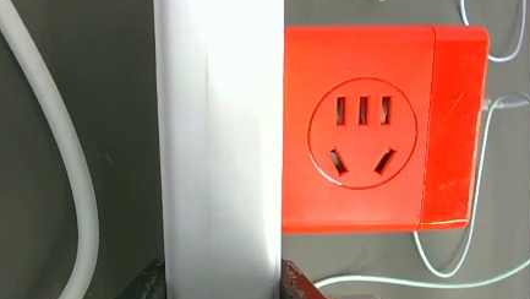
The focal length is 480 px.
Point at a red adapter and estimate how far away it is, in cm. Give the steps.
Pixel: (383, 102)
Endpoints: (385, 27), (385, 229)
Span in the image = 229 - 27 = 202 px
True span ~ 5.6 cm
Depth = focal length * true span / span in the image = 480 * 5.6 / 202 = 13.3 cm
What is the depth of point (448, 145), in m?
0.132
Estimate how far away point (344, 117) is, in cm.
13.0
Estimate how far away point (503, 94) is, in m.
0.465
